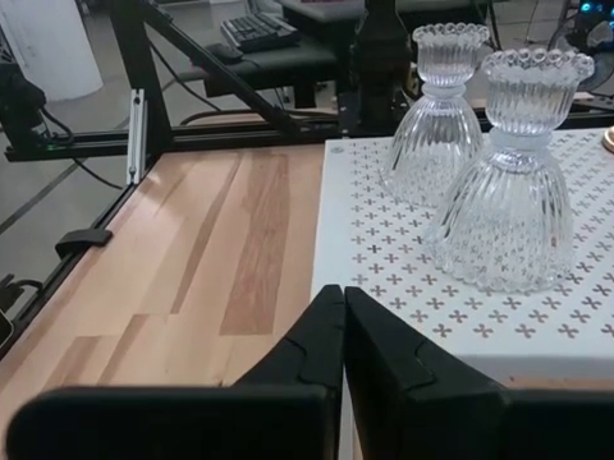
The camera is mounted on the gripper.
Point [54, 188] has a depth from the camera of 248 cm.
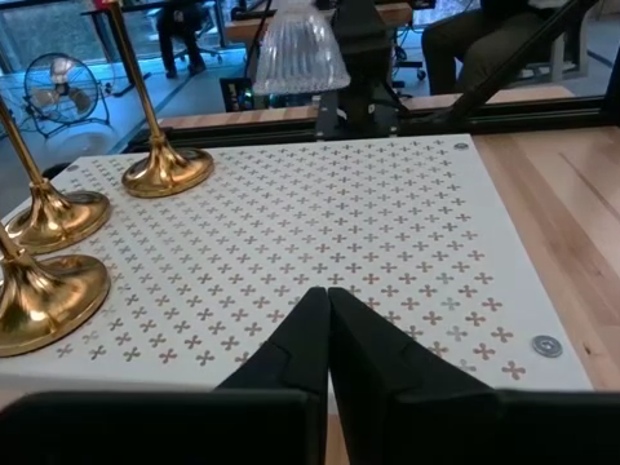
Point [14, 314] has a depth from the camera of 19 cm.
